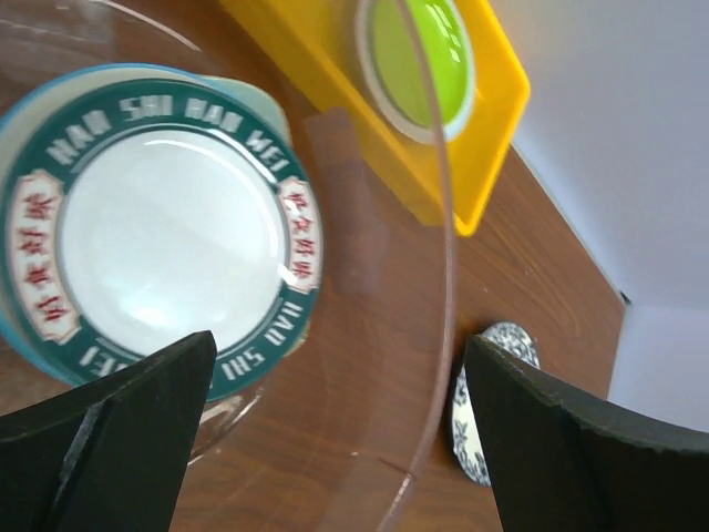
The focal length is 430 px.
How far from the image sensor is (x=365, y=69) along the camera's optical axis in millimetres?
395

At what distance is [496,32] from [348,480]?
1.710ft

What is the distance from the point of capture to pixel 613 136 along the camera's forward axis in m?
0.597

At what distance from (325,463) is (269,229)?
0.243 meters

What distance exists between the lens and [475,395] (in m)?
0.133

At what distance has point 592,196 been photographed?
2.372 feet

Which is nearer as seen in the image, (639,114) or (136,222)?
(136,222)

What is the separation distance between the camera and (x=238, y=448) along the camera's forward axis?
35.9cm

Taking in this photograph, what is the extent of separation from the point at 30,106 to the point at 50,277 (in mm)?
86

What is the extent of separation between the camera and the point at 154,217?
0.253 m

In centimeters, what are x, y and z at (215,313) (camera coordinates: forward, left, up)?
(27.8, 9.4, -2.8)

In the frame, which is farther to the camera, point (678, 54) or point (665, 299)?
point (665, 299)

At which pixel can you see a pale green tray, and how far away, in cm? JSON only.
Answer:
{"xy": [255, 94], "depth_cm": 32.3}

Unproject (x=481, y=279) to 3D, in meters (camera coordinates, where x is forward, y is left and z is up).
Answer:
(0.587, -0.163, -0.014)

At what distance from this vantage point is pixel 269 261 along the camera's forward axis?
0.311 m

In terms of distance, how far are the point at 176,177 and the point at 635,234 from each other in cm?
79.1

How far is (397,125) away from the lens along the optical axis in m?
0.425

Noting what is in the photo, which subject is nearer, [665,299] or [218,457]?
[218,457]
